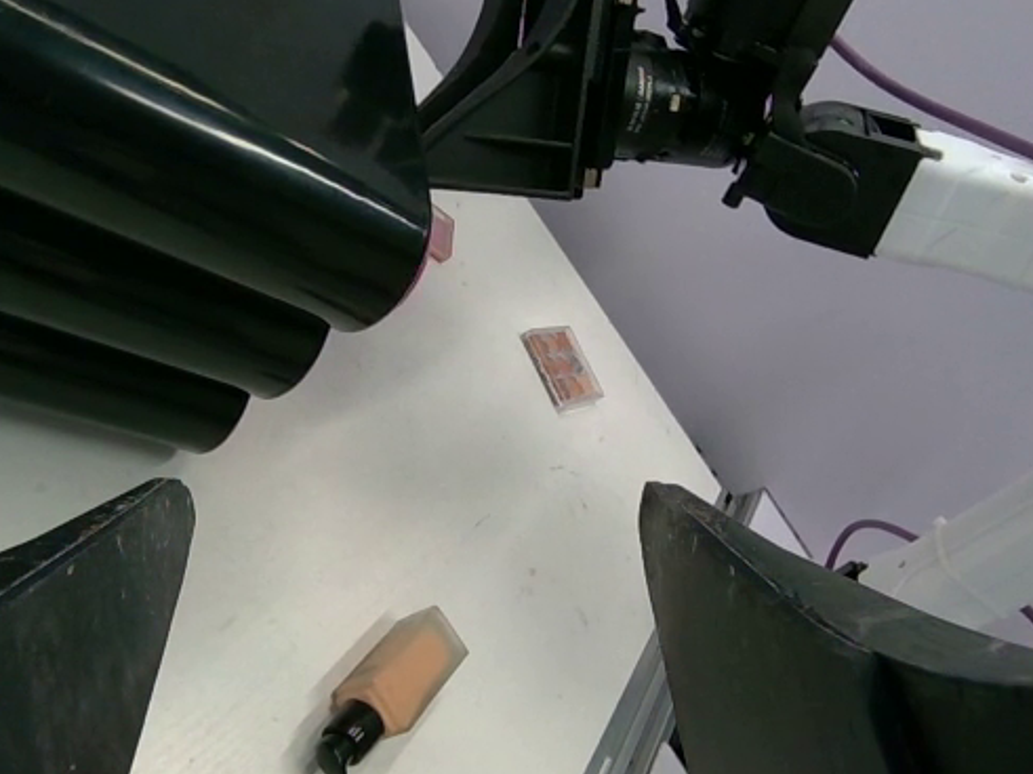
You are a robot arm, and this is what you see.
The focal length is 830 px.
Input: Planning a pinch grasp on the bottle: how wide is it, in inches? Leave out the unit.
Output: 1.6
Input: Quick one: depth of the bottle, in inches? Leave out the unit.
Output: 15.4
